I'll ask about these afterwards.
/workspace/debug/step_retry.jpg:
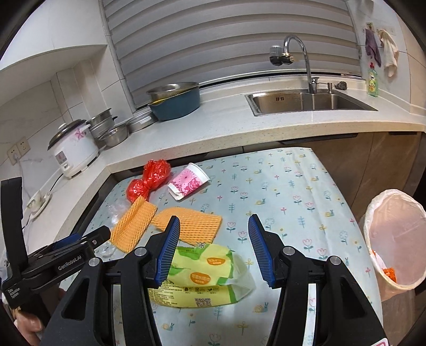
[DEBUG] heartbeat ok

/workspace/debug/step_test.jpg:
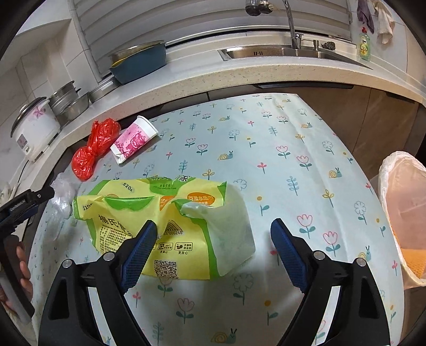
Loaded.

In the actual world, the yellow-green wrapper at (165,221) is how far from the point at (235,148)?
138 millimetres
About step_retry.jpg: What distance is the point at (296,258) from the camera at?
69 millimetres
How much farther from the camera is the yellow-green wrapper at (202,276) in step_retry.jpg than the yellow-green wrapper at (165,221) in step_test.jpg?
36 millimetres
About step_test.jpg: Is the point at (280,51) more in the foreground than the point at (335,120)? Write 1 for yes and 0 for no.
0
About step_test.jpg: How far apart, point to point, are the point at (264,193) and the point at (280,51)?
817 millimetres
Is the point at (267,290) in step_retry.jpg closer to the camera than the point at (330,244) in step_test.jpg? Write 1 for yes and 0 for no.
0
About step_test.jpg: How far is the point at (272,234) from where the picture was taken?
114 millimetres
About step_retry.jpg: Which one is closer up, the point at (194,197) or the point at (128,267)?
the point at (128,267)
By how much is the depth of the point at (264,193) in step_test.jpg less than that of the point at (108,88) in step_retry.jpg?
699 millimetres
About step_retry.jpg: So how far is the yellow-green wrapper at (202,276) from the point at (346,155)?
589 millimetres
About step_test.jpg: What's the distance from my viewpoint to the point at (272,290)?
101 millimetres
